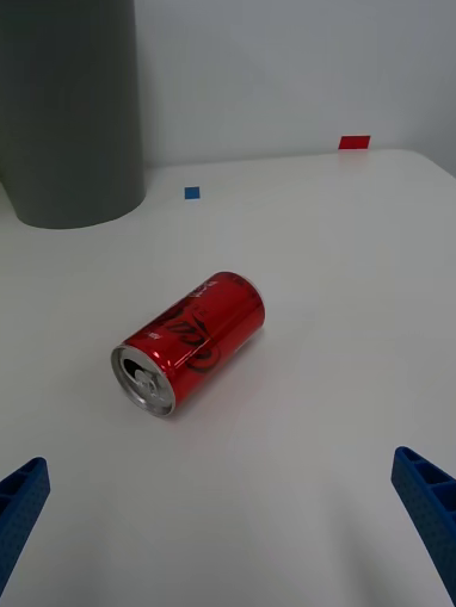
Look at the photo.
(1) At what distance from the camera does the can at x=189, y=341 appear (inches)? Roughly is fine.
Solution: 11in
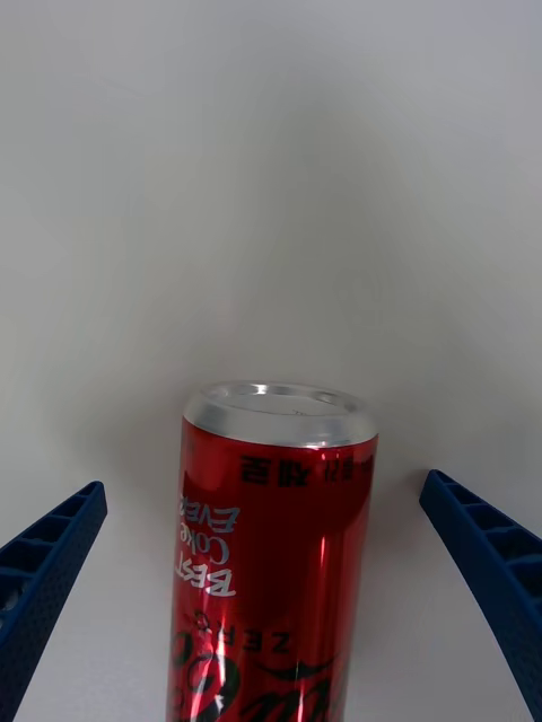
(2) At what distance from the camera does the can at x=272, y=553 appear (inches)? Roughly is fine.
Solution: 4in
